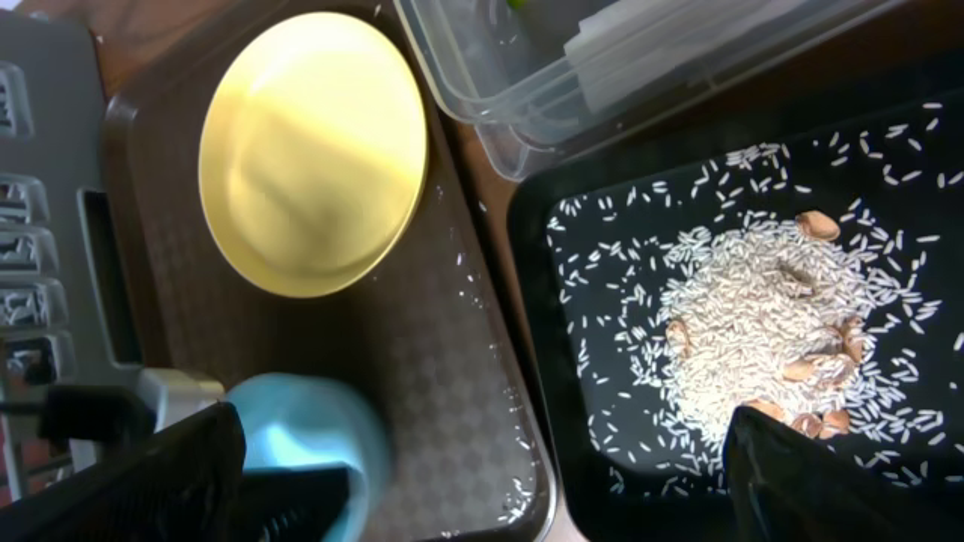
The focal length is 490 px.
(1) According to the camera on the gripper, do we move up or down to point at the black tray near x=613, y=517?
Solution: down
(2) What lateral correction lines the TCP up with the black tray near x=613, y=517?
Solution: right: 7.0 centimetres
(3) Give me the range from the camera to the black tray near x=613, y=517.
Solution: 25.4 centimetres
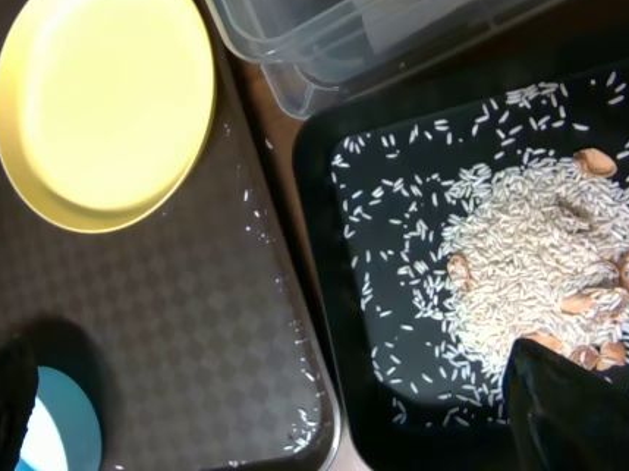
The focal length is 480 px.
(4) According to the camera on the gripper, do we move up or down to point at the black tray near x=409, y=446?
Solution: down
(5) What lateral correction lines the TCP up with the black tray near x=409, y=446?
Solution: right: 7.7 centimetres
(6) Give me the range from the camera to the black tray near x=409, y=446.
Solution: 25.2 centimetres
